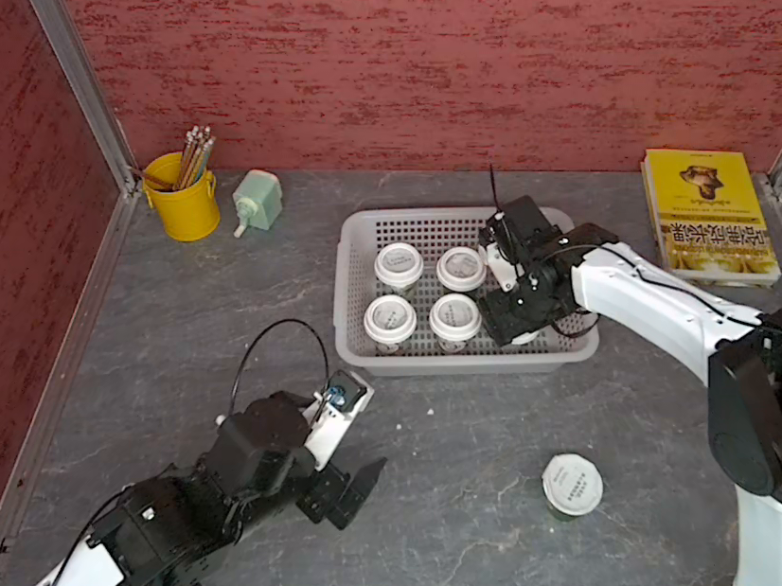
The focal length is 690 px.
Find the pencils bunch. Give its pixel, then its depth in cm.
(197, 147), 104.2 cm
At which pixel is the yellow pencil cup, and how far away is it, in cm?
(189, 213), 110.5 cm
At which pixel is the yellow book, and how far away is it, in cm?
(706, 211), 113.4 cm
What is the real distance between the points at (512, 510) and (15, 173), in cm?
80.1
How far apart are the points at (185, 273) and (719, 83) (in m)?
0.919
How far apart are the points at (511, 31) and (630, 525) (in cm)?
70.8
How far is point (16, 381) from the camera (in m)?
0.949
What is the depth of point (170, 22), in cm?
102.8
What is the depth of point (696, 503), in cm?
87.8
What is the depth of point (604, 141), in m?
1.218
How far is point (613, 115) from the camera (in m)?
1.170
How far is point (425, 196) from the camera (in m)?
1.208
